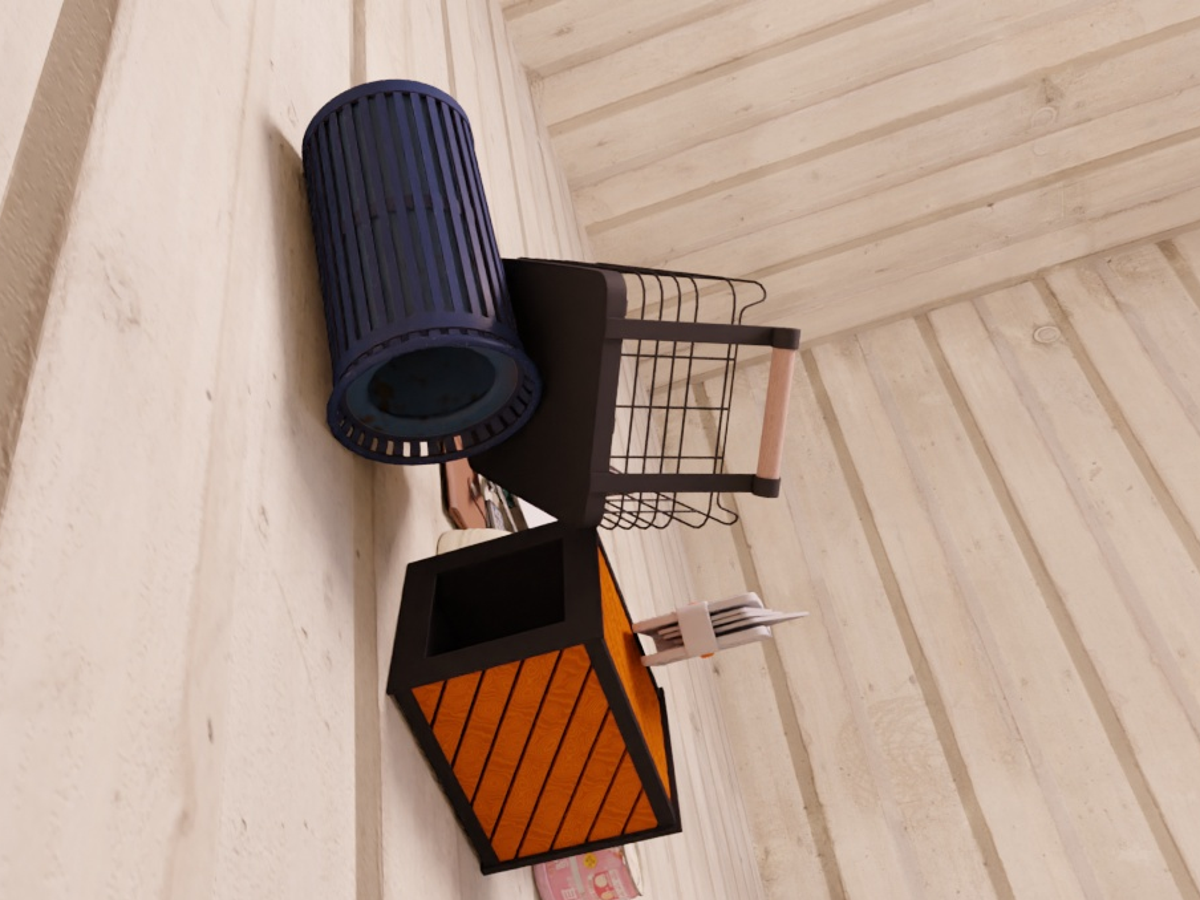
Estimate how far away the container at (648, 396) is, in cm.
84.8
